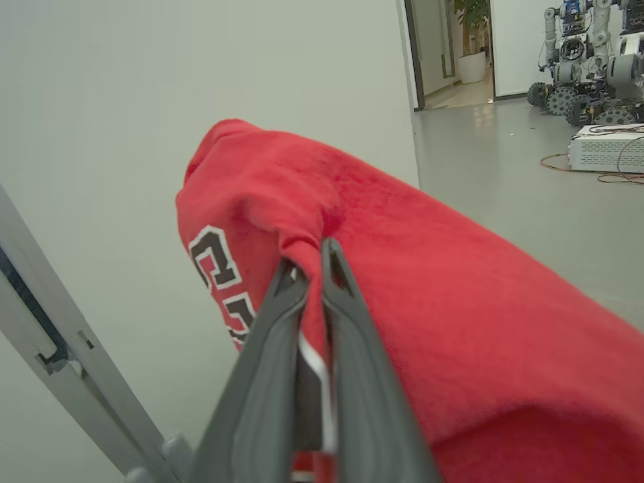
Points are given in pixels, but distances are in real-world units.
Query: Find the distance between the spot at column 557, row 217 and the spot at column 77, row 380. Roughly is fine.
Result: 1.7 meters
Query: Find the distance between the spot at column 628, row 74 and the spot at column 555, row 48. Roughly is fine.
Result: 1.1 meters
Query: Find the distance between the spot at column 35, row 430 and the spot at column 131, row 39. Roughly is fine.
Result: 0.5 meters
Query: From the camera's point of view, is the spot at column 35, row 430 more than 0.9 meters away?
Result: no
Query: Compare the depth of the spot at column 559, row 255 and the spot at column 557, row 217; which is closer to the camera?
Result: the spot at column 559, row 255
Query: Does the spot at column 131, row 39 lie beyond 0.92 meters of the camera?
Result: no
